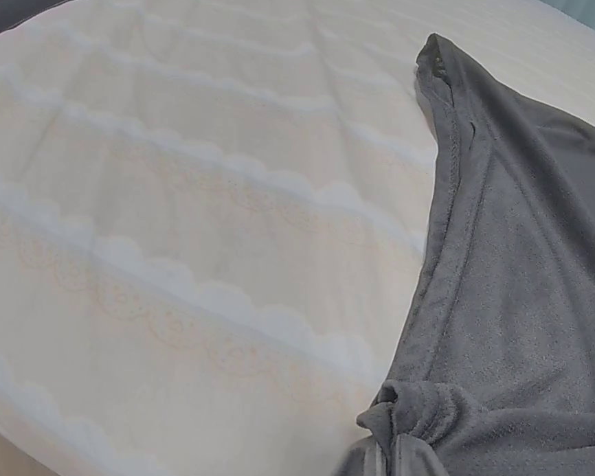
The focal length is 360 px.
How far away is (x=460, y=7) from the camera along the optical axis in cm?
51.2

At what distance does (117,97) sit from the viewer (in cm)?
24.4

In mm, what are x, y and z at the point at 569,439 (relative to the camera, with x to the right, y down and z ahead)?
(118, 92, 114)

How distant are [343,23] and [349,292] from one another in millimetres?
342

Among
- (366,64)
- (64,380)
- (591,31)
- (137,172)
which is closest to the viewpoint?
(64,380)

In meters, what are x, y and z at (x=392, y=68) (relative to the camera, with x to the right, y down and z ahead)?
(0.082, -0.160, 0.309)

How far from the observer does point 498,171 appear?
8.64 inches

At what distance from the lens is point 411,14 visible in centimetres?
43.0

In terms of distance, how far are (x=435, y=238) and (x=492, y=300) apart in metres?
0.045

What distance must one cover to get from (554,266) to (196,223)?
20.2 cm

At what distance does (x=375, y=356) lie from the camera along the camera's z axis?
143 mm

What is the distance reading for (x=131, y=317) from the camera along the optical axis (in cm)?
15.0

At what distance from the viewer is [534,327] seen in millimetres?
150

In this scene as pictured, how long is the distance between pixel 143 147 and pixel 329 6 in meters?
0.327

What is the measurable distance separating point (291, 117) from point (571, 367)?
226 millimetres

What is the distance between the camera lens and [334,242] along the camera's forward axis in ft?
0.580

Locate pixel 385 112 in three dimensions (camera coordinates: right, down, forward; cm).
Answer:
(6.3, -9.5, 25.7)

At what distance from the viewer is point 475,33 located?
433 millimetres

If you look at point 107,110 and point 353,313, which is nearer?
point 353,313

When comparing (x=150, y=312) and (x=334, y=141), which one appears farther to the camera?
(x=334, y=141)

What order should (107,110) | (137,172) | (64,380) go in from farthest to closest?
(107,110) → (137,172) → (64,380)

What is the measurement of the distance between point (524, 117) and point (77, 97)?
34.0 cm
